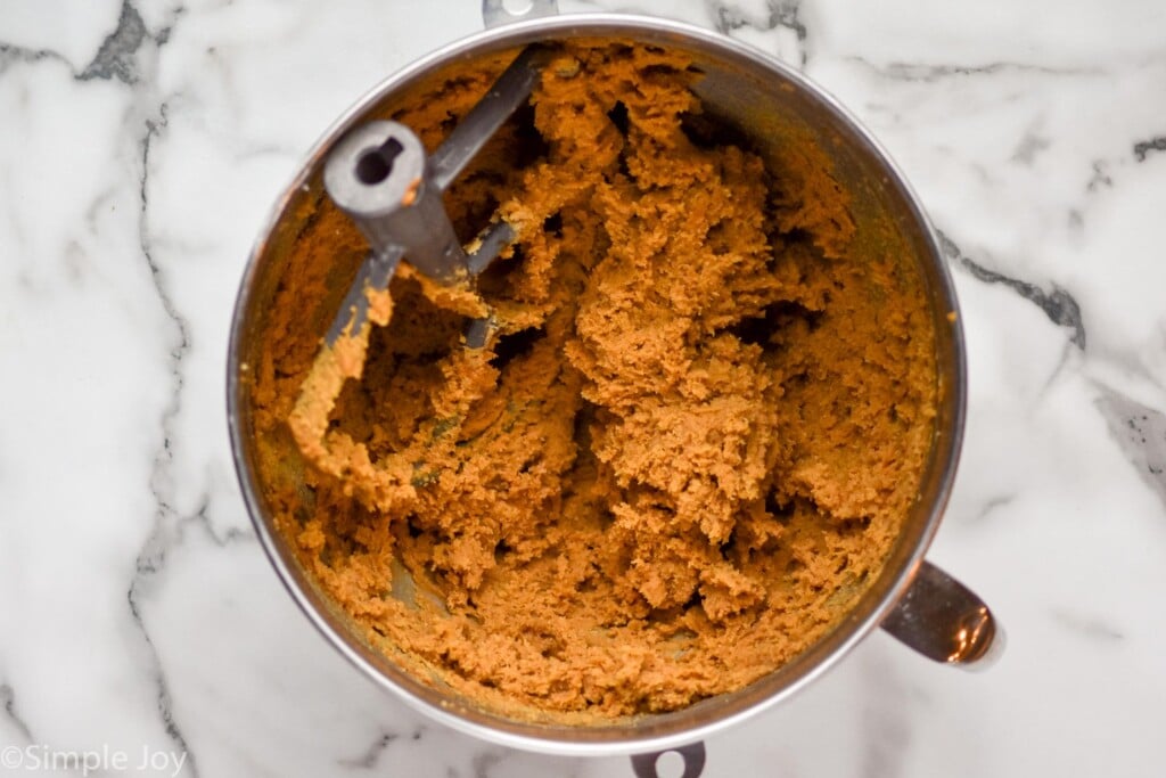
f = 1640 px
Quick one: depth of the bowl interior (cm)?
57.1 cm
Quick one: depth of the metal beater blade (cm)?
49.7 cm
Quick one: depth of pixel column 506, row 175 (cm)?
59.7 cm
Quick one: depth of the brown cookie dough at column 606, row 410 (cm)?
61.8 cm
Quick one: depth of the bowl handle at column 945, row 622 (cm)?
52.6 cm
